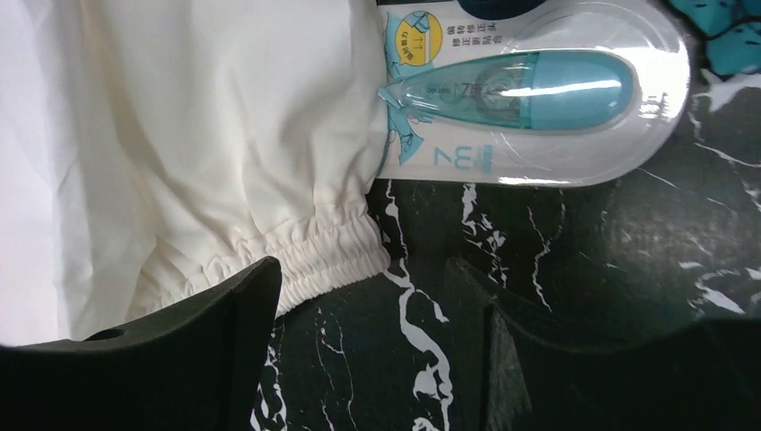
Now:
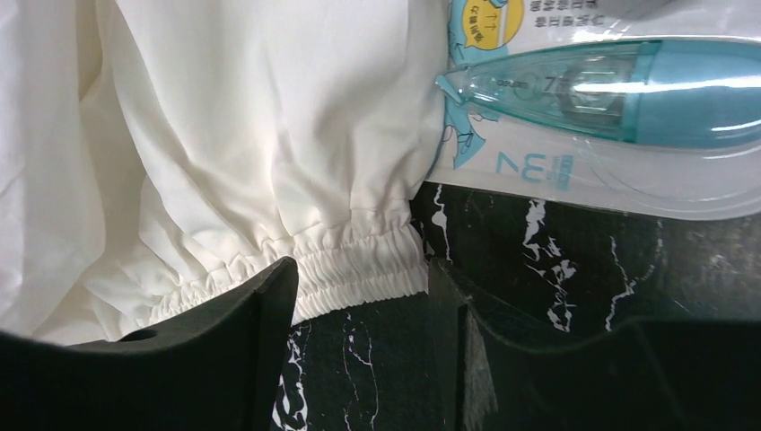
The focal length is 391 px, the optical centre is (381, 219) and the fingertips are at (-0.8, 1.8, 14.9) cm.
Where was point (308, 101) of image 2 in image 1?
[271, 112]
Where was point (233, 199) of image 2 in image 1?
[209, 206]
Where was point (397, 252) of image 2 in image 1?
[357, 239]
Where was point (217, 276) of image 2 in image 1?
[195, 280]
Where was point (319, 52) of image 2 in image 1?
[279, 72]
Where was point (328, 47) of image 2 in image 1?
[287, 67]
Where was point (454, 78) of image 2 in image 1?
[393, 89]
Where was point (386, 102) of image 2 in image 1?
[338, 111]
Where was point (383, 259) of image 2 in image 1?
[346, 246]
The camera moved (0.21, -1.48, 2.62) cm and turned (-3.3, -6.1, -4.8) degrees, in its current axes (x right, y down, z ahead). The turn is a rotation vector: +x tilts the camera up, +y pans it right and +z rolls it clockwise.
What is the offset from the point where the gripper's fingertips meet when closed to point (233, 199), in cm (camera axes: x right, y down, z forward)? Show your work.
In image 1: (209, 206)
Lens distortion: small
Without the rotation = (209, 206) rotated by (3.3, 6.1, 4.8) degrees = (258, 172)
Parallax in y = 172 - 199 = -27 px
Pixels from centre = 172 - 219 = -47 px
Depth = (focal length · move down - pixels from centre · move ahead) / parallax = (391 · (-1.48) - (-47) · 2.62) / (-27) = (-578.68 - (-123.14)) / (-27) = -455.54 / (-27) = 16.9 cm
Right of the camera = (x - centre x) · depth / focal length = (233 - 381) · 16.9 / 391 = -6.4 cm
Down from the camera = (y - centre y) · depth / focal length = (199 - 219) · 16.9 / 391 = -0.9 cm
From the fingertips = (right, down, depth) - fingertips = (-6.4, -0.9, 16.9) - (-0.8, 1.8, 14.9) = (-5.6, -2.7, 2.0) cm
Would the fingertips close on that exact spot? no
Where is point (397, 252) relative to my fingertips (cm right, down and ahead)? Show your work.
In image 1: (357, 239)
Lens distortion: small
Without the rotation = (357, 239) rotated by (3.3, 6.1, 4.8) degrees = (398, 216)
Parallax in y = 216 - 252 = -36 px
Pixels from centre = 216 - 219 = -3 px
Depth = (focal length · move down - pixels from centre · move ahead) / parallax = (391 · (-1.48) - (-3) · 2.62) / (-36) = (-578.68 - (-7.86)) / (-36) = -570.82 / (-36) = 15.9 cm
Right of the camera = (x - centre x) · depth / focal length = (397 - 381) · 15.9 / 391 = 0.7 cm
Down from the camera = (y - centre y) · depth / focal length = (252 - 219) · 15.9 / 391 = 1.3 cm
From the fingertips = (right, down, depth) - fingertips = (0.7, 1.3, 15.9) - (-0.8, 1.8, 14.9) = (1.5, -0.5, 1.0) cm
Would the fingertips close on that exact spot? maybe
